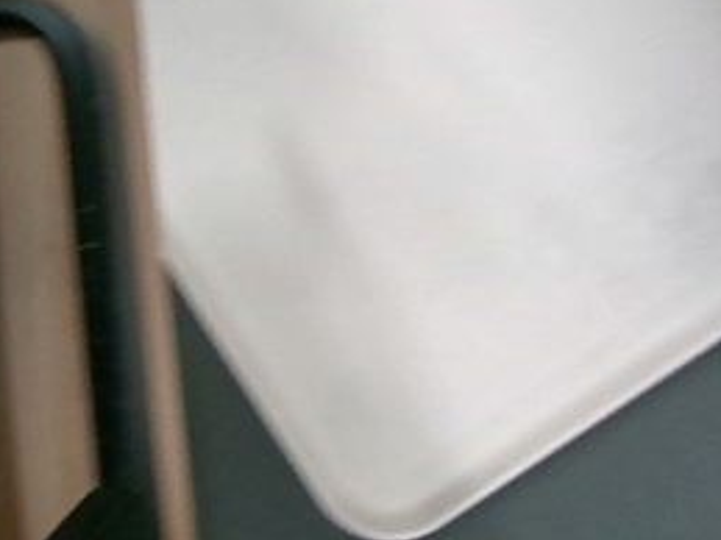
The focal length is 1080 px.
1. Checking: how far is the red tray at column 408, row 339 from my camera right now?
I can't answer that: there isn't a red tray in the photo.
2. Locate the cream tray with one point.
column 452, row 84
